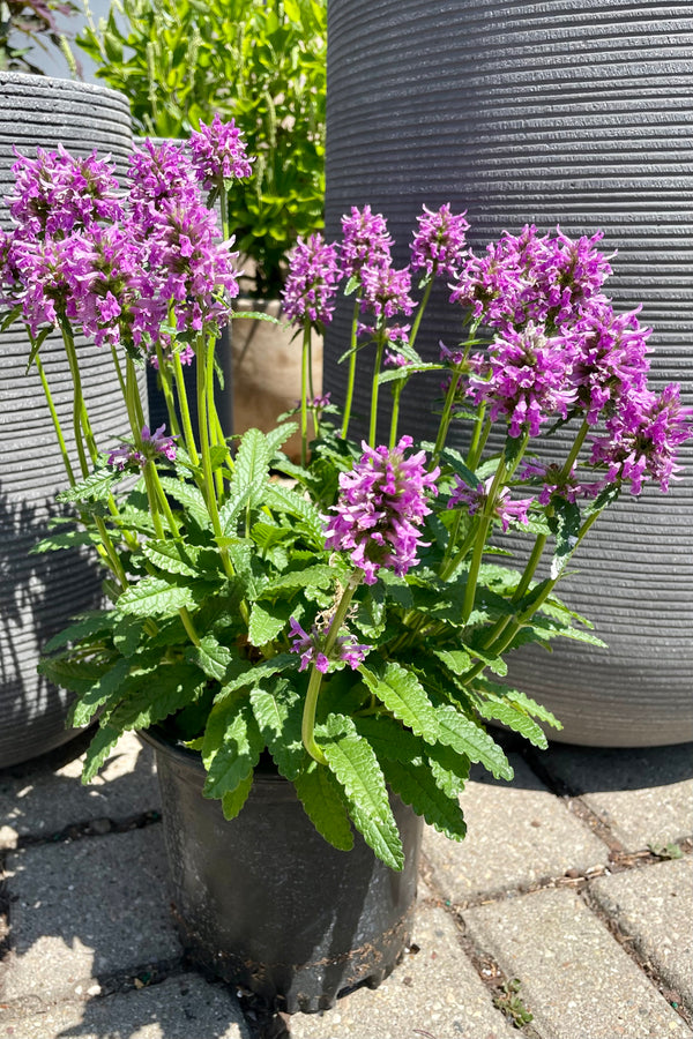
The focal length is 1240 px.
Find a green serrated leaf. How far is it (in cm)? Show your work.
Position in the image: (363, 789)
Endpoints: (332, 715), (397, 869)
Span in pixels = sqrt((397 - 332)**2 + (869 - 715)**2) = 167 px
Physical span ~ 11.7 cm
Depth = focal length * physical span / span in pixels = 1240 * 11.7 / 167 = 86.9 cm
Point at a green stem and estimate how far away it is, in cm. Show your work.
Position in the image: (317, 674)
Endpoints: (307, 750), (356, 570)
Span in pixels = sqrt((356 - 307)**2 + (750 - 570)**2) = 187 px
Physical span ~ 12.4 cm
Depth = focal length * physical span / span in pixels = 1240 * 12.4 / 187 = 82.2 cm
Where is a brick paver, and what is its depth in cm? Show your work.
Position in the image: (509, 838)
Endpoints: (426, 857), (581, 822)
Span in pixels = sqrt((581 - 426)**2 + (857 - 822)**2) = 159 px
Physical span ~ 15.2 cm
Depth = focal length * physical span / span in pixels = 1240 * 15.2 / 159 = 118.5 cm
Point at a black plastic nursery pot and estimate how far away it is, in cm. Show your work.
Position in the image: (280, 889)
Endpoints: (141, 734), (390, 970)
Span in pixels = sqrt((390 - 141)**2 + (970 - 734)**2) = 343 px
Physical span ~ 27.5 cm
Depth = focal length * physical span / span in pixels = 1240 * 27.5 / 343 = 99.4 cm
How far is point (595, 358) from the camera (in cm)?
79.2
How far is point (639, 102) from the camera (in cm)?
100.9
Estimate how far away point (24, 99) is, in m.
1.03
